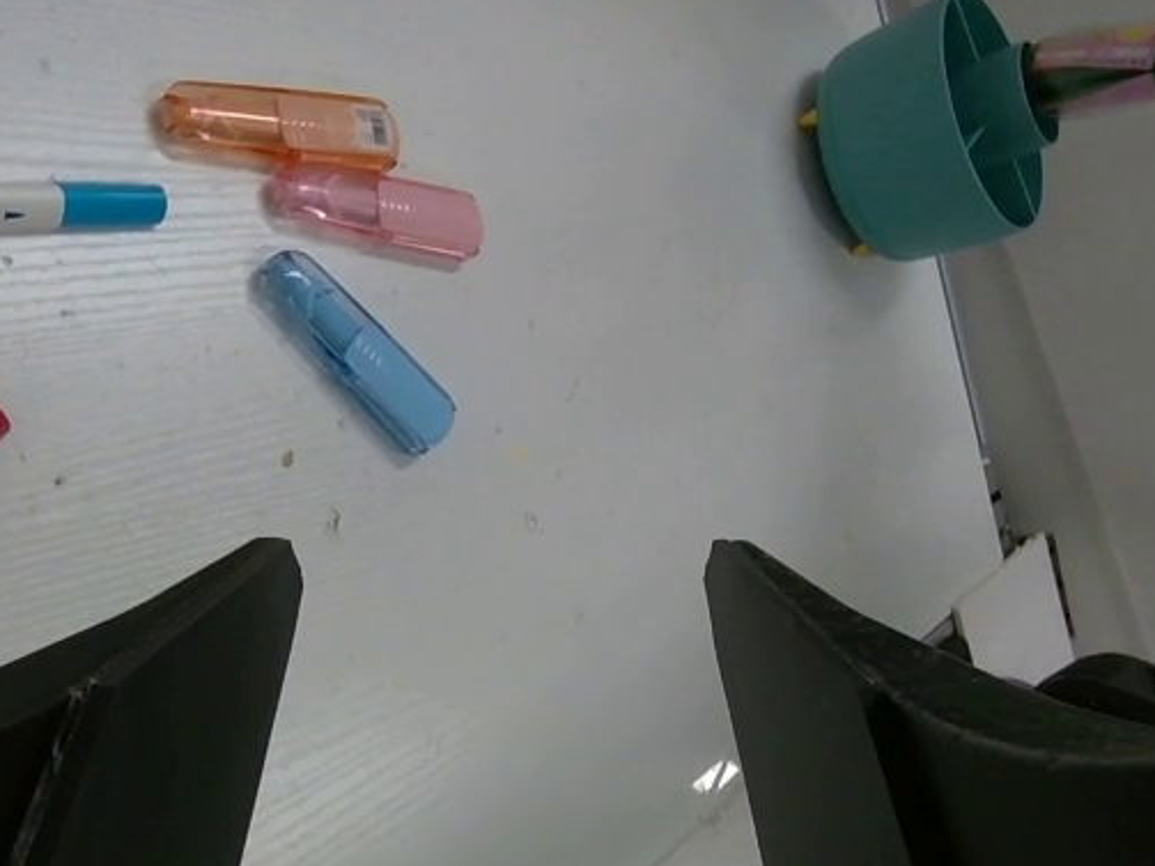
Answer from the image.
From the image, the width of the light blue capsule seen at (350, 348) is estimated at 1.0in.
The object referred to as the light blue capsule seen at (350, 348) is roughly 3.3in long.
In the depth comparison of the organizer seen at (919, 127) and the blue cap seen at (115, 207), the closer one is the blue cap.
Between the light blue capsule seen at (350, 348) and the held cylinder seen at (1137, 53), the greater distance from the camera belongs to the held cylinder.
